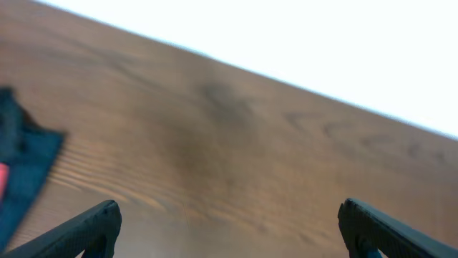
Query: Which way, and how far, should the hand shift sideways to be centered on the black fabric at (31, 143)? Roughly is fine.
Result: Left: 12 inches.
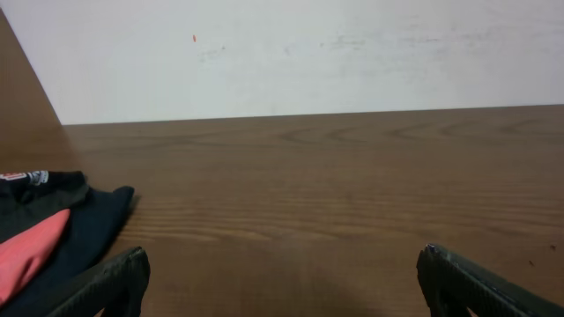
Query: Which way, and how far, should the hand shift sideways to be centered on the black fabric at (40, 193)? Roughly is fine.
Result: Left: 13 inches.
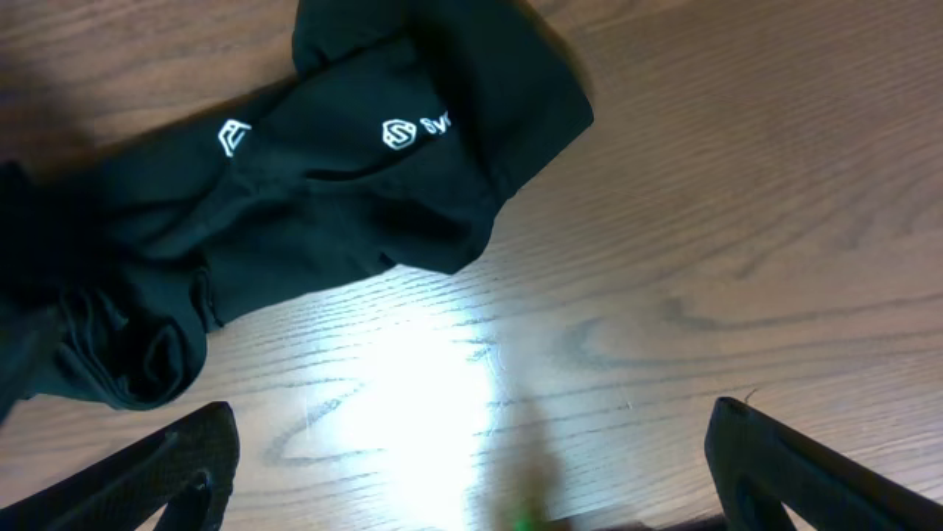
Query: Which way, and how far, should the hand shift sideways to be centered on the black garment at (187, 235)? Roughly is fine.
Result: Left: 6 inches.
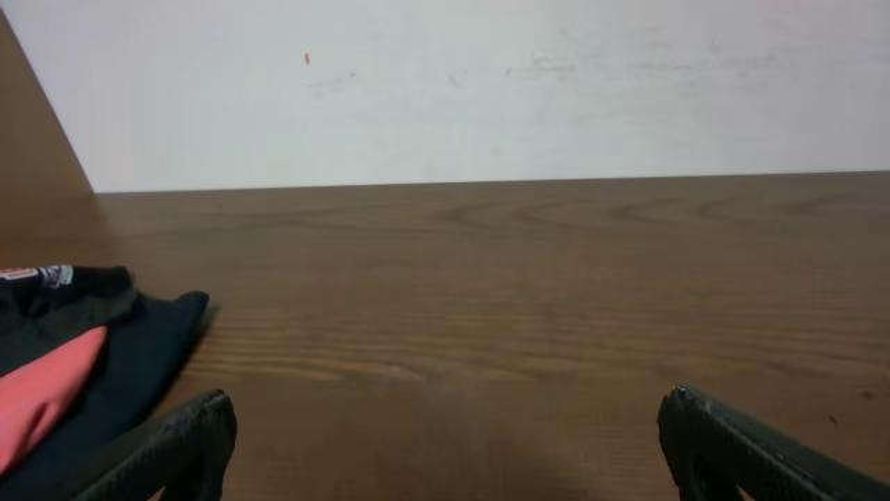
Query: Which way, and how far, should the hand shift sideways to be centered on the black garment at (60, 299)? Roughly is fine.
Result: Left: 13 inches.
